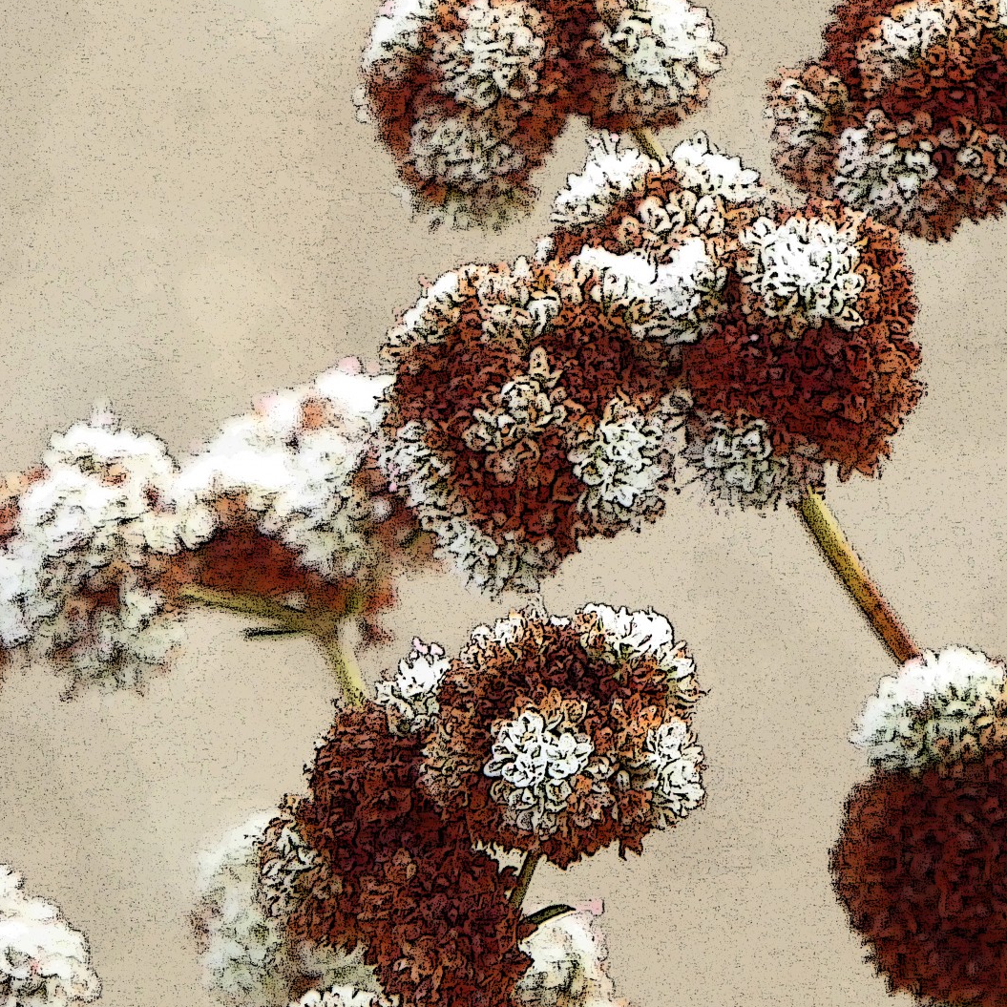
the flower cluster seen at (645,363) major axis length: 46 millimetres.
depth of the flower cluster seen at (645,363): 230 millimetres.
